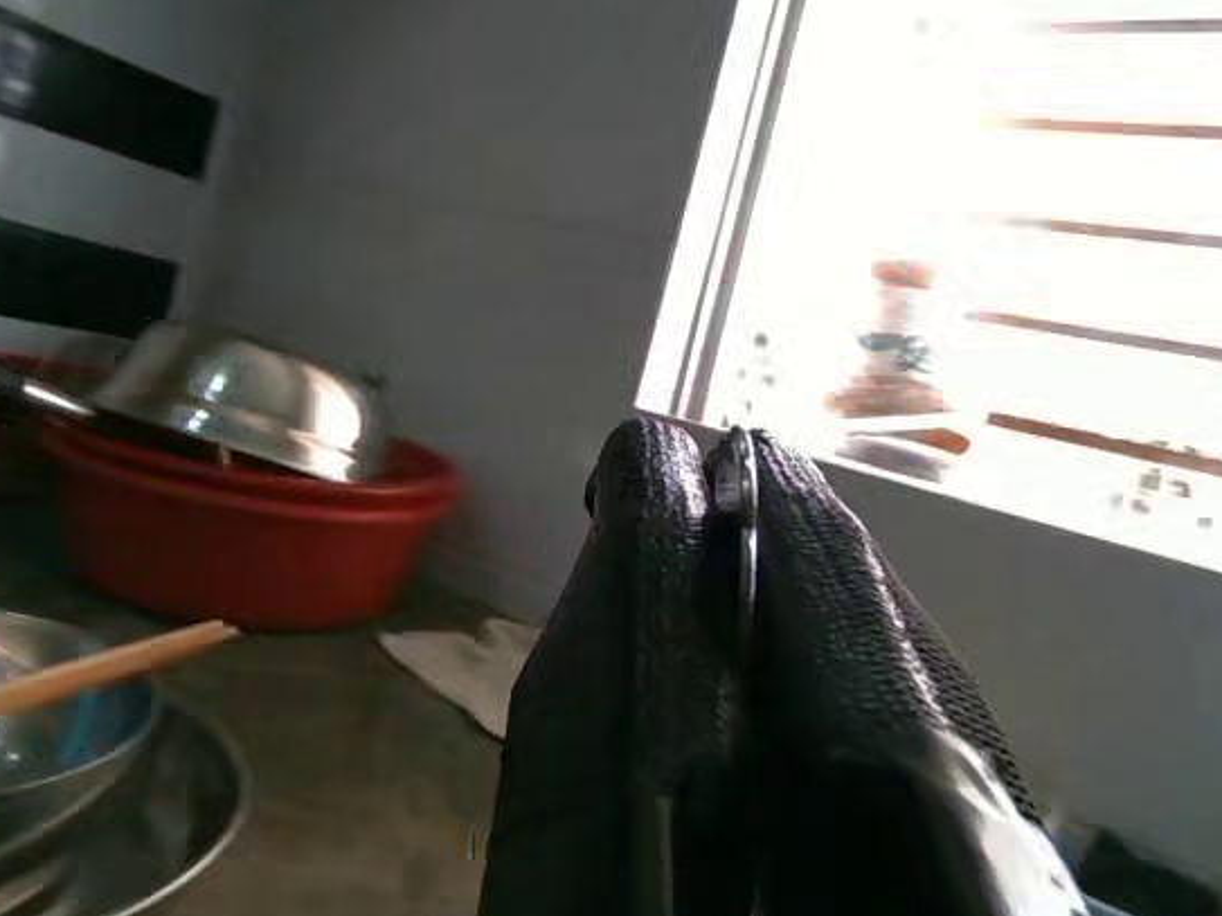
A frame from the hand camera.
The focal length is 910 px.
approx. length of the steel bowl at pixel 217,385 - 17.8 cm
